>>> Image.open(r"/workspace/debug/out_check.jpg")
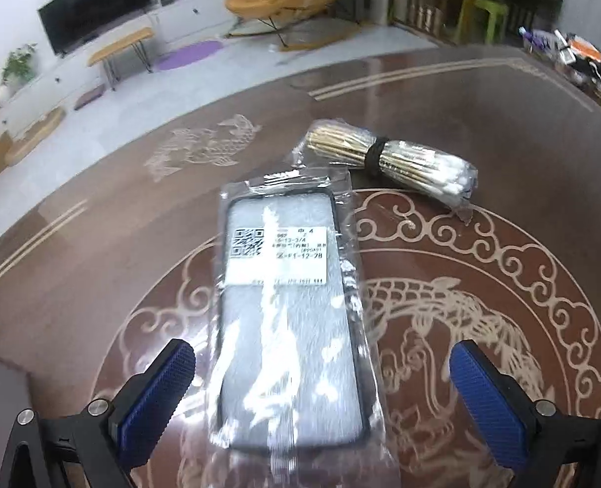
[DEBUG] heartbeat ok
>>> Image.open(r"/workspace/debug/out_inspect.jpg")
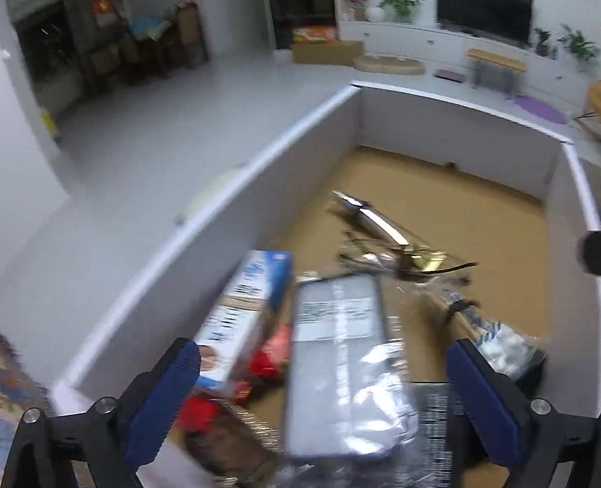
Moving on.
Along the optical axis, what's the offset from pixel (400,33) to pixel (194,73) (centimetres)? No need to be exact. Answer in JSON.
{"value_cm": 82}
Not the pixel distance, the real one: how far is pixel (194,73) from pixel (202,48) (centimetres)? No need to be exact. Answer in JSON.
{"value_cm": 47}
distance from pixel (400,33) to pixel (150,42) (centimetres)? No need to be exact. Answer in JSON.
{"value_cm": 286}
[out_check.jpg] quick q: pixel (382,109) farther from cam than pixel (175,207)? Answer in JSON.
{"value": true}
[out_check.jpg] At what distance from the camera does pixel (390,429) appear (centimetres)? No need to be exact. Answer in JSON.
{"value_cm": 14}
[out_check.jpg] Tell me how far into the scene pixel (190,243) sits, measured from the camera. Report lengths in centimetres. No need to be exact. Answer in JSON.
{"value_cm": 22}
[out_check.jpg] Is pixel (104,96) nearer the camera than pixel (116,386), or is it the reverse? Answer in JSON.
{"value": "pixel (116,386)"}
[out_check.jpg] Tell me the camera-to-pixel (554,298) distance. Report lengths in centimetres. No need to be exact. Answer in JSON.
{"value_cm": 16}
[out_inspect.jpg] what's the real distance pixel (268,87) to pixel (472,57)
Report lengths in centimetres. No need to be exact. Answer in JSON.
{"value_cm": 161}
